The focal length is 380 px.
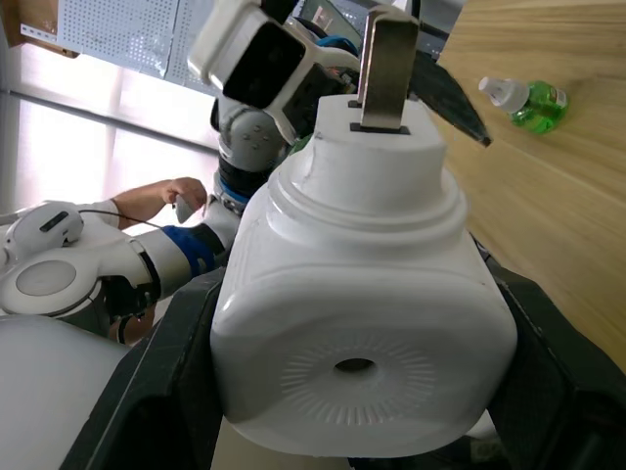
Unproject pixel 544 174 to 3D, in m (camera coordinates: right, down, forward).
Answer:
(0.218, -0.056, 0.359)

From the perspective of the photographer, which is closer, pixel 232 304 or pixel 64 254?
pixel 232 304

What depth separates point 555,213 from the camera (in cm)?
33.8

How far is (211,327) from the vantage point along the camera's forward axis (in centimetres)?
6.7

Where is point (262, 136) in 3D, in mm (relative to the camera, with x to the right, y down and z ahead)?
(-38, -72, 284)

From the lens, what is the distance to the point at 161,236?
334 millimetres

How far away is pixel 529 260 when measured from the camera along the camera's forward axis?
0.348m

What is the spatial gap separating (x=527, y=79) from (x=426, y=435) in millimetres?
439

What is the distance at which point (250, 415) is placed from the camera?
79mm

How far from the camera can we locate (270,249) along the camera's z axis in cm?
6.8

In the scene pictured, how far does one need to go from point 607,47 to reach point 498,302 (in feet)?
1.292

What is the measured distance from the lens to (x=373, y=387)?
0.253 feet

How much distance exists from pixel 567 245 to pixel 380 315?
0.325 m

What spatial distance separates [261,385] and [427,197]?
47 millimetres

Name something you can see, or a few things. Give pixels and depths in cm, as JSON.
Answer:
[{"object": "white cap", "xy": [503, 92], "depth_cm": 34.8}]

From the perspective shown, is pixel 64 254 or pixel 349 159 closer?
pixel 349 159

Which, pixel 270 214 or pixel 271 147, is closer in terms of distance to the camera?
pixel 270 214

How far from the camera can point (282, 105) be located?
0.197m
